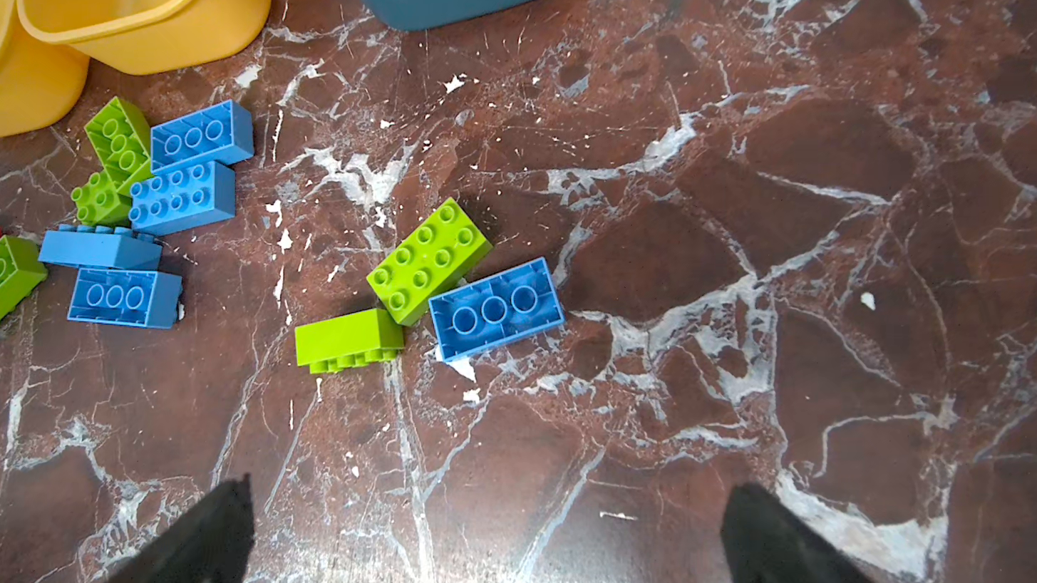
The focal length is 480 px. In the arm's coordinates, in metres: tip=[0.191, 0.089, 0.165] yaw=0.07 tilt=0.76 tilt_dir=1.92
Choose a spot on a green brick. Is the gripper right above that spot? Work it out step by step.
Green brick: pixel (449, 246)
Where the gripper would land: (557, 419)
Offset right in the picture ≈ -0.051 m
Offset up in the picture ≈ 0.084 m
Picture right, in the arm's axes = (cos(yaw), sin(yaw)) = (cos(0.07), sin(0.07)) = (0.998, 0.070)
Picture up, in the arm's axes = (-sin(yaw), cos(yaw)) = (-0.070, 0.998)
Move = offset right × picture right + offset up × picture up = -0.051 × (0.998, 0.070) + 0.084 × (-0.070, 0.998) = (-0.057, 0.080) m
Goal = tip + move = (0.191, 0.089) + (-0.057, 0.080) = (0.134, 0.169) m
Distance to move = √((-0.057)² + 0.080²) = 0.098 m
Lined up (within 0.02 m)? 0.098 ≥ 0.02, so no
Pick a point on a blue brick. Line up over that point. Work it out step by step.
Blue brick: pixel (501, 308)
Where the gripper would land: (557, 419)
Offset right in the picture ≈ -0.024 m
Offset up in the picture ≈ 0.052 m
Picture right, in the arm's axes = (cos(yaw), sin(yaw)) = (cos(0.07), sin(0.07)) = (0.998, 0.070)
Picture up, in the arm's axes = (-sin(yaw), cos(yaw)) = (-0.070, 0.998)
Move = offset right × picture right + offset up × picture up = -0.024 × (0.998, 0.070) + 0.052 × (-0.070, 0.998) = (-0.028, 0.050) m
Goal = tip + move = (0.191, 0.089) + (-0.028, 0.050) = (0.163, 0.139) m
Distance to move = √((-0.028)² + 0.050²) = 0.057 m
Lined up before moving (within 0.02 m)? 0.057 ≥ 0.02, so no
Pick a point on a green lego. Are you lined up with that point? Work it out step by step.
Green lego: pixel (363, 338)
Where the gripper would land: (557, 419)
Offset right in the picture ≈ -0.094 m
Offset up in the picture ≈ 0.039 m
Picture right, in the arm's axes = (cos(yaw), sin(yaw)) = (cos(0.07), sin(0.07)) = (0.998, 0.070)
Picture up, in the arm's axes = (-sin(yaw), cos(yaw)) = (-0.070, 0.998)
Move = offset right × picture right + offset up × picture up = -0.094 × (0.998, 0.070) + 0.039 × (-0.070, 0.998) = (-0.097, 0.032) m
Goal = tip + move = (0.191, 0.089) + (-0.097, 0.032) = (0.094, 0.121) m
Distance to move = √((-0.097)² + 0.032²) = 0.102 m
Lined up (within 0.02 m)? 0.102 ≥ 0.02, so no
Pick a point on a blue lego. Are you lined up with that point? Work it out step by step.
Blue lego: pixel (130, 299)
Where the gripper would land: (557, 419)
Offset right in the picture ≈ -0.260 m
Offset up in the picture ≈ 0.065 m
Picture right, in the arm's axes = (cos(yaw), sin(yaw)) = (cos(0.07), sin(0.07)) = (0.998, 0.070)
Picture up, in the arm's axes = (-sin(yaw), cos(yaw)) = (-0.070, 0.998)
Move = offset right × picture right + offset up × picture up = -0.260 × (0.998, 0.070) + 0.065 × (-0.070, 0.998) = (-0.264, 0.047) m
Goal = tip + move = (0.191, 0.089) + (-0.264, 0.047) = (-0.073, 0.136) m
Distance to move = √((-0.264)² + 0.047²) = 0.268 m
Lined up (within 0.02 m)? 0.268 ≥ 0.02, so no
